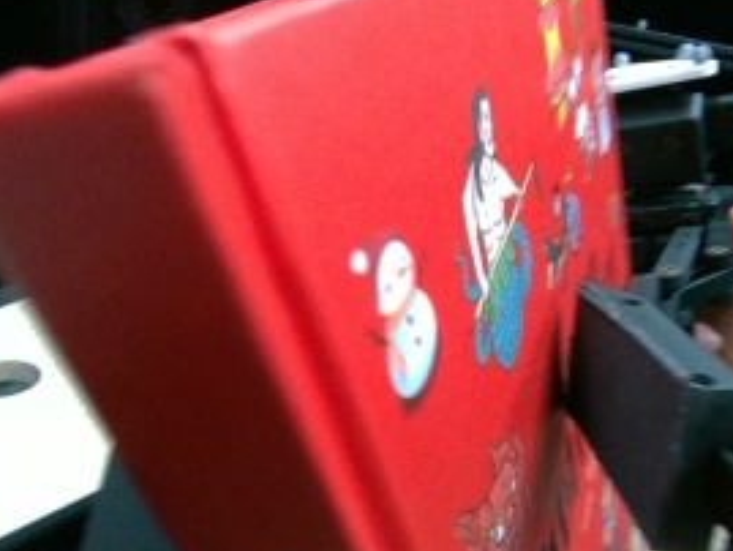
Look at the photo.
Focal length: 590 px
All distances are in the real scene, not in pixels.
Euclidean distance pixel <715, 456> to pixel <450, 192>:
0.048 m
nearer the camera, pixel <450, 192> or pixel <83, 421>:
Pixel <450, 192>
pixel <448, 200> camera distance:
0.065 m
